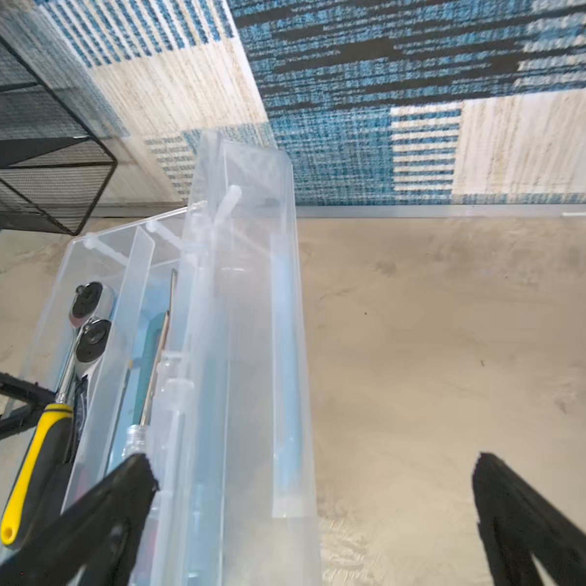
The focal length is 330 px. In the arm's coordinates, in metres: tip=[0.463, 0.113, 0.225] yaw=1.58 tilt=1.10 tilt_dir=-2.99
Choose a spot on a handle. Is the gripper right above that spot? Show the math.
Handle: at (45, 458)
Where the gripper would land: (379, 514)
Error right in the image ~ -0.157 m
Error up in the image ~ 0.019 m
Image right, in the arm's axes = (cos(yaw), sin(yaw)) = (cos(1.58), sin(1.58)) = (-0.009, 1.000)
Image up, in the arm's axes = (-sin(yaw), cos(yaw)) = (-1.000, -0.009)
Move = error right * image right + error up * image up = -0.157 * (-0.009, 1.000) + 0.019 * (-1.000, -0.009) = (-0.018, -0.157) m
New position = tip + move = (0.463, 0.113) + (-0.018, -0.157) = (0.445, -0.044) m
Distance to move = sqrt((-0.018)**2 + (-0.157)**2) = 0.158 m
Lined up (within 0.02 m)? 0.158 >= 0.02, so no
